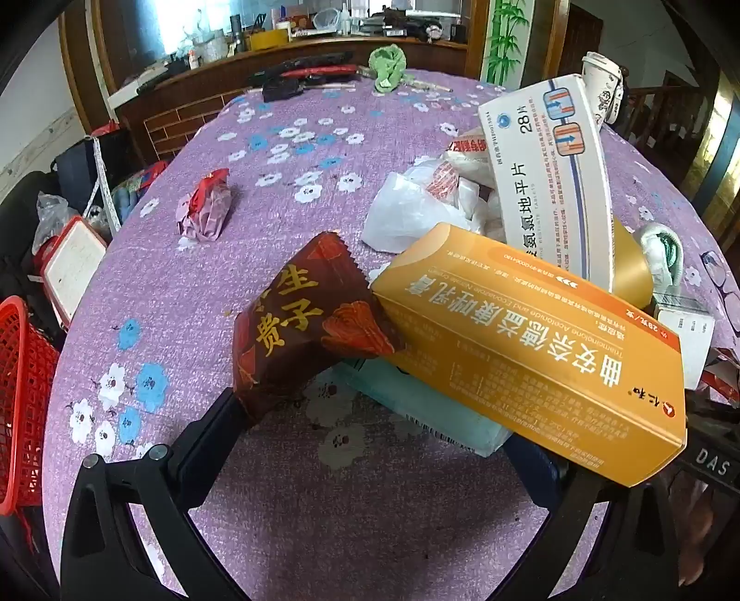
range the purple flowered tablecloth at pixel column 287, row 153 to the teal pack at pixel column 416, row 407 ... 0.243 meters
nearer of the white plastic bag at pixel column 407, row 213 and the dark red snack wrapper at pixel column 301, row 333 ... the dark red snack wrapper
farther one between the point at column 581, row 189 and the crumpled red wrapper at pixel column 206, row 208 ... the crumpled red wrapper at pixel column 206, row 208
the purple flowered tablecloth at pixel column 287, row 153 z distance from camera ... 0.231 meters
